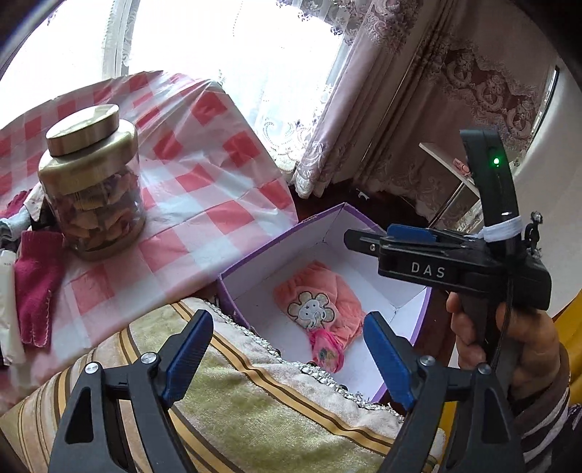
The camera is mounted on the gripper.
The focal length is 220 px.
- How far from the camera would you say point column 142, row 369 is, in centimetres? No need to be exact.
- Approximately 6 cm.
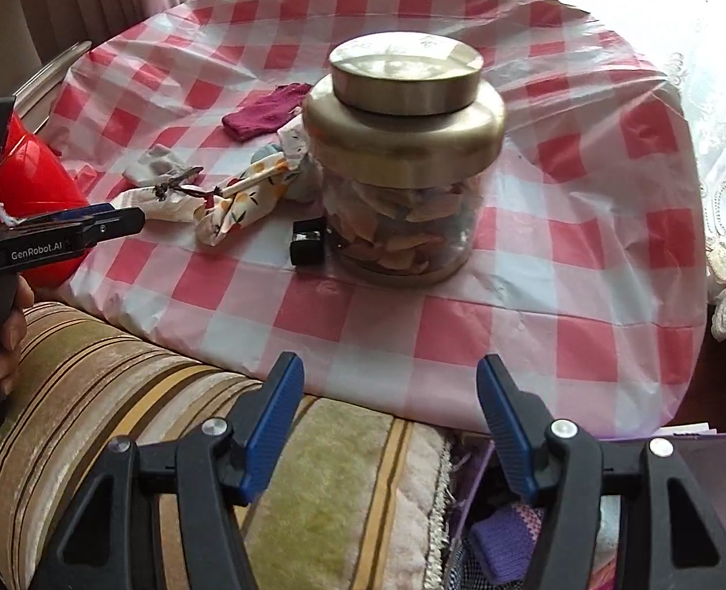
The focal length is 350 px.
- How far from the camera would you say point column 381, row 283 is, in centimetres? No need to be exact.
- Approximately 28 cm.
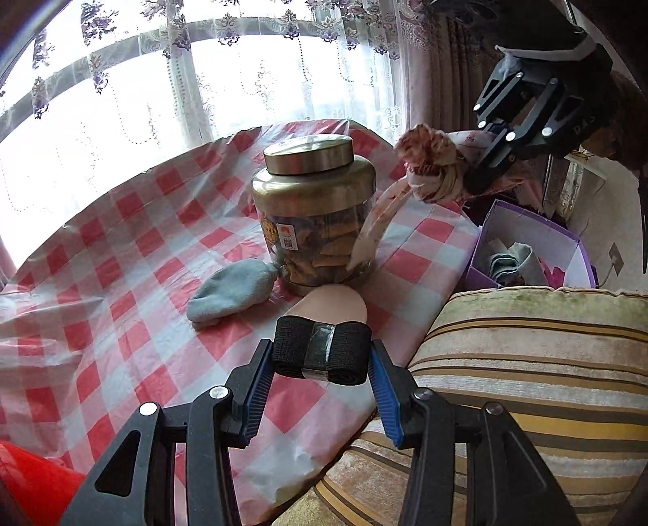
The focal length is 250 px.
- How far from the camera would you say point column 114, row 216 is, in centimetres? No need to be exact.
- Approximately 40 cm.
